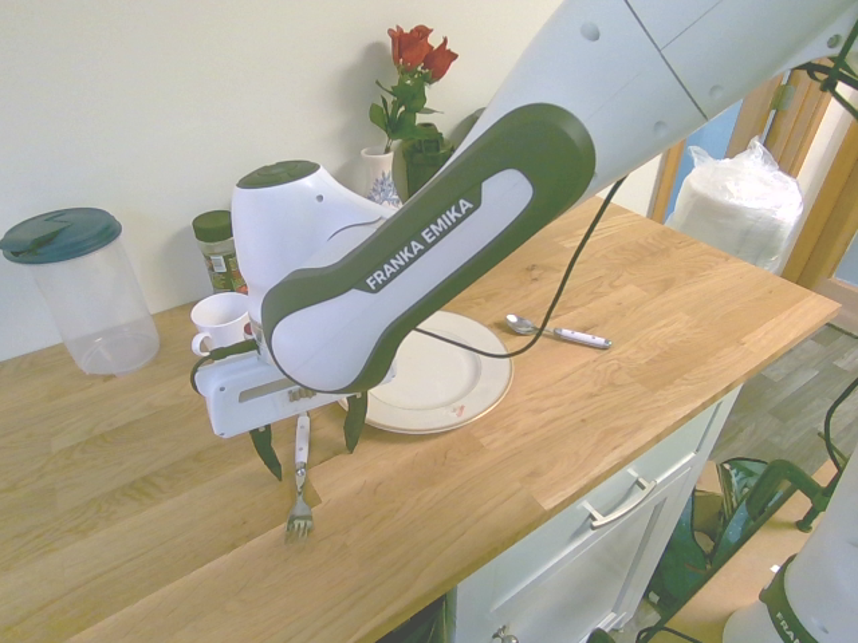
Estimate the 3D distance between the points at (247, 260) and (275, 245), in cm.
3.3
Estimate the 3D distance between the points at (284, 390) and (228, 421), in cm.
5.9
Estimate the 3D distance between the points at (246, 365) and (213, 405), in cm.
4.7
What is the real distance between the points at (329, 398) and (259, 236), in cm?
20.7
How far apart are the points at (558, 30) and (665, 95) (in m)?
0.067
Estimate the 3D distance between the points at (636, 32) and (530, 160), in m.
0.079
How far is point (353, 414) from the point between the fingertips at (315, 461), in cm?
8.0
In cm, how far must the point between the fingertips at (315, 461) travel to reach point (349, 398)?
10.1
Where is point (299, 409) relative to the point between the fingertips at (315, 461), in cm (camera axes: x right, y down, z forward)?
0.0, -7.5, -7.7
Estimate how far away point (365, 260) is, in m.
0.318
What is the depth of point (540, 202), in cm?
28.4
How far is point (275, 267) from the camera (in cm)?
43.0
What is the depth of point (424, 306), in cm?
32.3
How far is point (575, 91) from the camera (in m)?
0.275
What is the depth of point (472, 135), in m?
0.298
